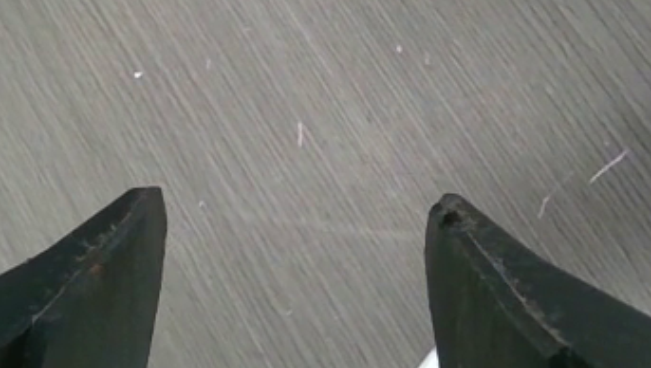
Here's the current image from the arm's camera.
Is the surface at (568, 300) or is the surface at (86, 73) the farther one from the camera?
The more distant is the surface at (86, 73).

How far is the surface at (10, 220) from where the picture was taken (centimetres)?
It's about 36.7 cm away.

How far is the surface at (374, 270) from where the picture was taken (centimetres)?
31.5 cm from the camera.

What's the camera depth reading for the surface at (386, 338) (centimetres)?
Around 31.6 cm.

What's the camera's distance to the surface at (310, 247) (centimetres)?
32.3 cm, roughly.

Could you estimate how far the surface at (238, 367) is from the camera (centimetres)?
Looks like 33.6 cm.

